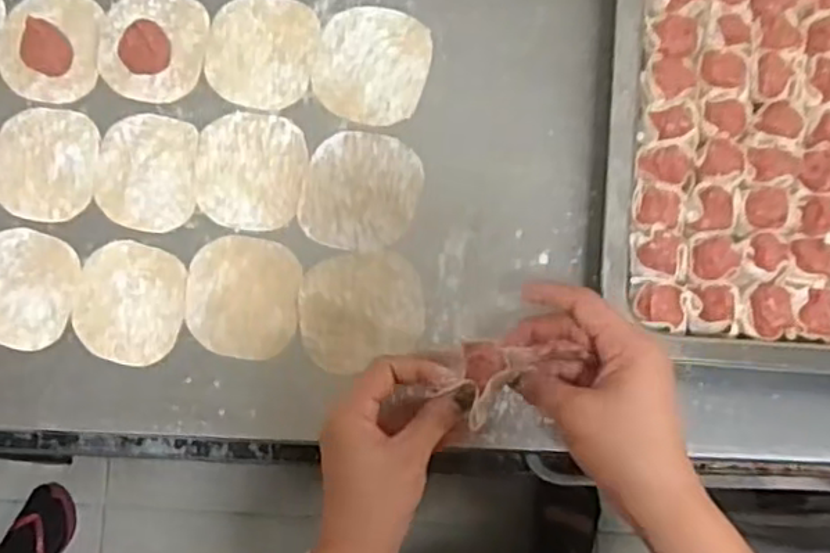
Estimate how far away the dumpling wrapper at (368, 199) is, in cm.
54.6
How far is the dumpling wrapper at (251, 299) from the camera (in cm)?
54.5
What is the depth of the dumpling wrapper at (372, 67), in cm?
55.8
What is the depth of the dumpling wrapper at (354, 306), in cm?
53.7
